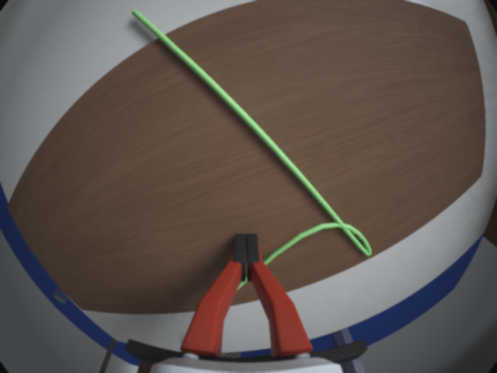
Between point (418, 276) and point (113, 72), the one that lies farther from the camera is point (418, 276).
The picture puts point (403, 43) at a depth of 0.075 m.
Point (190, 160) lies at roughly 0.104 m from the camera.
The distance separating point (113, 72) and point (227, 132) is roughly 0.084 m.
